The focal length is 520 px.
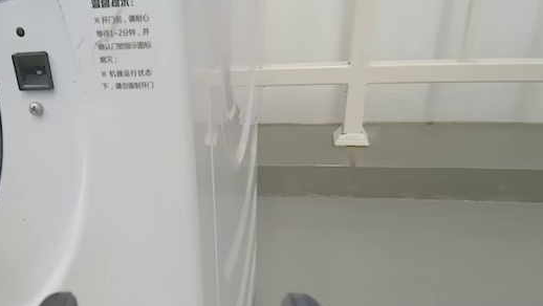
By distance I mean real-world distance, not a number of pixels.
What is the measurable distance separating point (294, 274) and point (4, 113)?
2.023ft

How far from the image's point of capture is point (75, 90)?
0.279 m

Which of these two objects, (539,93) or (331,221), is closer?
(331,221)

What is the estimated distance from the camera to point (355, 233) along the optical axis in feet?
3.112

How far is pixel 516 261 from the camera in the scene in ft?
2.877

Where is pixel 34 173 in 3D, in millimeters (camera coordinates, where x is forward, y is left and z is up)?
(304, 147, -11)

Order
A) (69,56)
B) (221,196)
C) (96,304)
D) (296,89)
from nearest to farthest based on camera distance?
1. (69,56)
2. (96,304)
3. (221,196)
4. (296,89)

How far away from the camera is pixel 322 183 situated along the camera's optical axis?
105.6 cm

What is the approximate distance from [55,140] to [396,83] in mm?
857

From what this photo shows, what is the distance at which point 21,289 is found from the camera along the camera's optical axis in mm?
342

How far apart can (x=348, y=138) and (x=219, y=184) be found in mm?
778

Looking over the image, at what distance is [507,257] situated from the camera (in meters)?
0.887

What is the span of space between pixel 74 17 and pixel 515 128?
1133mm

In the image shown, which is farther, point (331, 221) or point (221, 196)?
point (331, 221)

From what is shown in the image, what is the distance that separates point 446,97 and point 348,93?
0.799 feet

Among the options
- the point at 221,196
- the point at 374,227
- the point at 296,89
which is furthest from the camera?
the point at 296,89

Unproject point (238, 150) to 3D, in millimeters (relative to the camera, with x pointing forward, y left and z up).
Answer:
(466, 29, 2)

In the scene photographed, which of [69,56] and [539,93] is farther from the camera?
[539,93]

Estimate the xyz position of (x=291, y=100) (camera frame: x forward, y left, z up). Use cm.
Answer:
(115.3, -4.0, 10.9)

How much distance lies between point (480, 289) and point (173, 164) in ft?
2.201

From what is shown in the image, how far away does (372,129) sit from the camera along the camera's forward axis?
3.985 ft

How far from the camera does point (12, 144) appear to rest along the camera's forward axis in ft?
0.973

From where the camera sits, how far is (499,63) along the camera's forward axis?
1.056 meters
